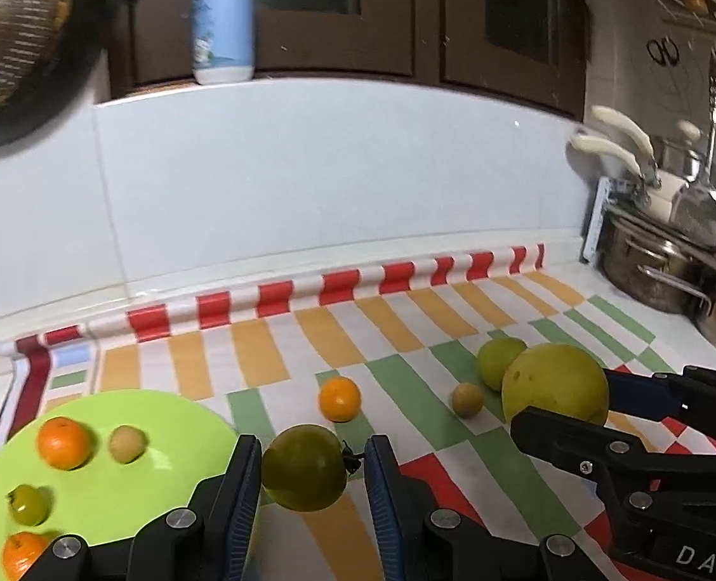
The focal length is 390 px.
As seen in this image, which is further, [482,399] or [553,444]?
[482,399]

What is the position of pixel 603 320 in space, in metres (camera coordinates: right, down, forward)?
(0.330, 0.027, 0.448)

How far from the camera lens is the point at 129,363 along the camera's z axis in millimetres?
331

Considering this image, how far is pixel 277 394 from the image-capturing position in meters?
0.310

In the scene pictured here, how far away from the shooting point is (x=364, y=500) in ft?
0.737

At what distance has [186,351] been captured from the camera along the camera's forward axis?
354mm

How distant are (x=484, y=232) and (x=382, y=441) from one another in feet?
1.573

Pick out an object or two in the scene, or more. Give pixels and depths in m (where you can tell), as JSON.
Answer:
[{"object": "lime-green round plate", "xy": [165, 423], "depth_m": 0.253}, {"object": "pale green citrus", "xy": [501, 359]}, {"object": "stem stub", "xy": [351, 460]}, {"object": "tan round fruit", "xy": [466, 399], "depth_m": 0.291}]

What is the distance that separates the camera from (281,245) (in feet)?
1.370

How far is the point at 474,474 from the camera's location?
245 mm

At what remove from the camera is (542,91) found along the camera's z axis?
21.90 inches

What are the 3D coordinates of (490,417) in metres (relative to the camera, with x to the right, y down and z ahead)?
(0.112, 0.101, 0.298)

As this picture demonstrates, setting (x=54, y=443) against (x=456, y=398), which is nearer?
(x=54, y=443)

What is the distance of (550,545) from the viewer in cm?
6.3

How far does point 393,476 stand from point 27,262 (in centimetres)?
40.2

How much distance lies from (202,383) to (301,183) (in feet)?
0.735

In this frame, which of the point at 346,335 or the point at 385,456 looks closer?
the point at 385,456

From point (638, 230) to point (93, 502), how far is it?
0.747 meters
